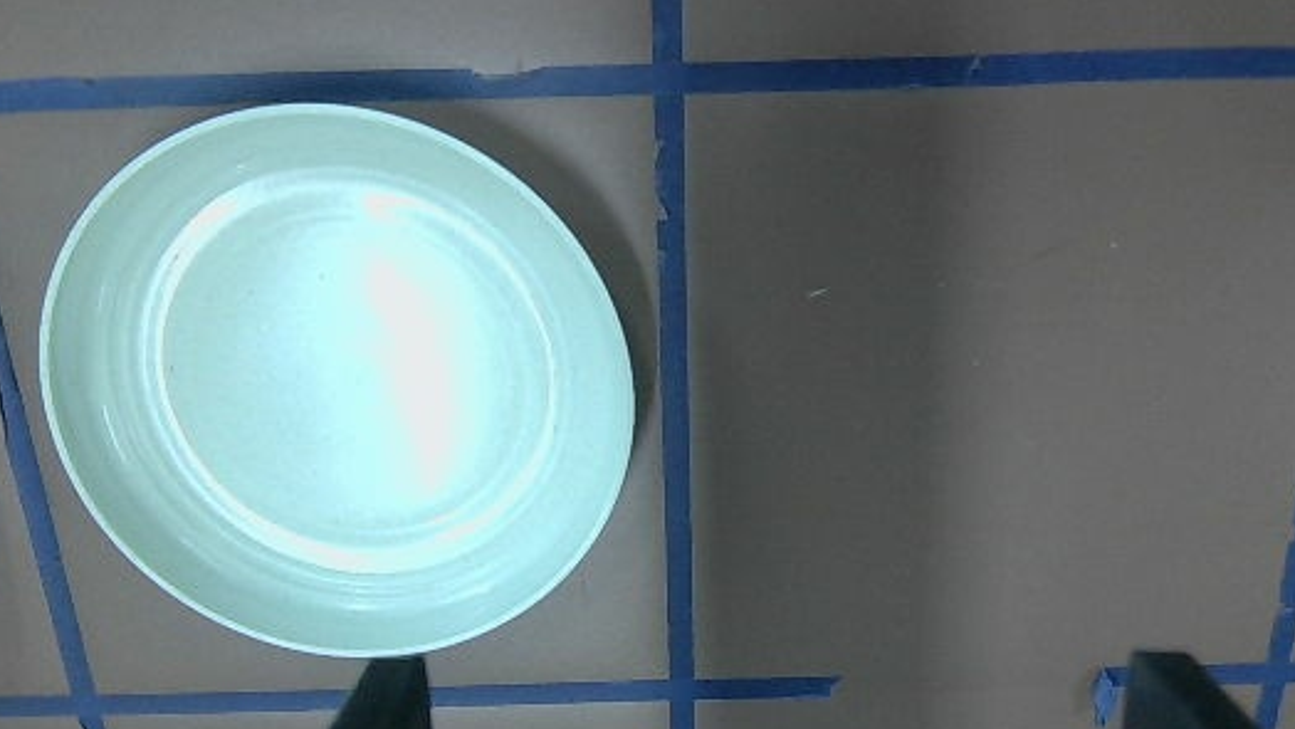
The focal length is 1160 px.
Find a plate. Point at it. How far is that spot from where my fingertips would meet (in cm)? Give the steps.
Where the fingertips would meet: at (774, 682), depth ≈ 15.9 cm
Plate: at (339, 391), depth ≈ 40.6 cm
Forward = object depth - fingertip depth = 40.6 - 15.9 = 24.7 cm
Right of the fingertips ≈ -13.5 cm
Down from the fingertips ≈ -4.2 cm
Total distance = √(forward² + right² + down²) = √(24.7² + (-13.5)² + (-4.2)²) = 28.5 cm
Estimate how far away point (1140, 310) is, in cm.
40.4
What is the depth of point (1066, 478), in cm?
42.8
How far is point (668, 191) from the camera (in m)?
0.387
